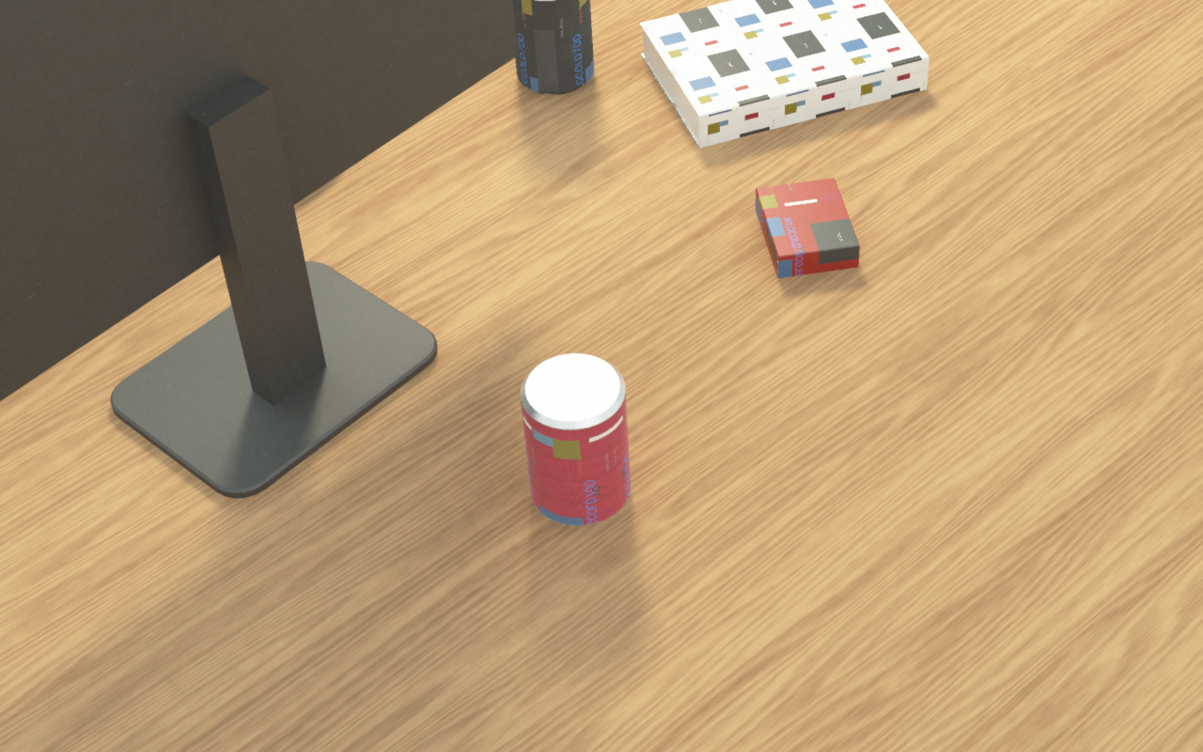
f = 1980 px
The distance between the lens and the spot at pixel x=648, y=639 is 1.37 m.
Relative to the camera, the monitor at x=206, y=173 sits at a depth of 1.38 m.
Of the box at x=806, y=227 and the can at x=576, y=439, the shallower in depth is the can.
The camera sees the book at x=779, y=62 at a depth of 1.77 m.
